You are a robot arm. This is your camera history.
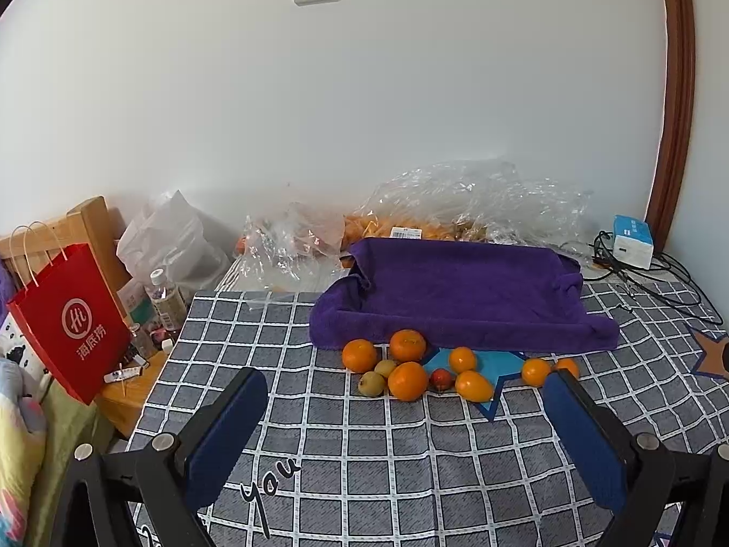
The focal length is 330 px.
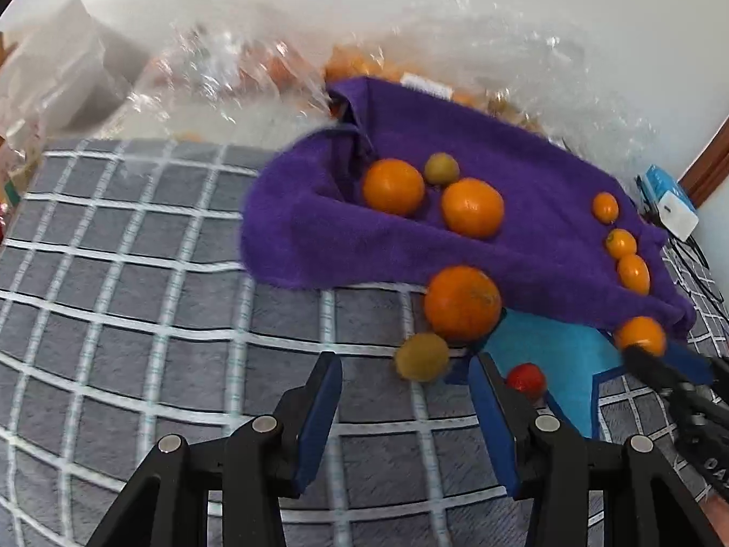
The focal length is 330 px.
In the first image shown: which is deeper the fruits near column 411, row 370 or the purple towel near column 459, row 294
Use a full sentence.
Between the fruits near column 411, row 370 and the purple towel near column 459, row 294, the object deeper in the scene is the purple towel.
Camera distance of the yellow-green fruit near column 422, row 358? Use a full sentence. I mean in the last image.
The yellow-green fruit near column 422, row 358 has a depth from the camera of 14.8 centimetres.
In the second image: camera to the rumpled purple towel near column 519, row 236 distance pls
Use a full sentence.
The depth at the rumpled purple towel near column 519, row 236 is 24.9 centimetres.
